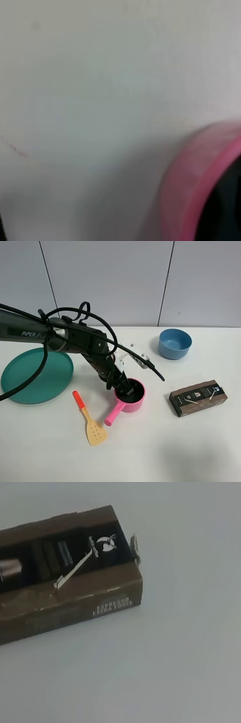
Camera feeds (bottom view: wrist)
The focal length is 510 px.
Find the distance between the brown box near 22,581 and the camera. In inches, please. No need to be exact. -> Approx. 15 in
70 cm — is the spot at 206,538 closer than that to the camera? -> Yes
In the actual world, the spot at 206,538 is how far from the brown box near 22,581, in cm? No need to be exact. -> Approx. 17 cm
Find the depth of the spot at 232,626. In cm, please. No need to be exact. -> Approx. 41 cm
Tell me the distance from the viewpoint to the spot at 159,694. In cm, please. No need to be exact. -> Approx. 38 cm
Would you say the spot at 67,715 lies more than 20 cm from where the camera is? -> Yes
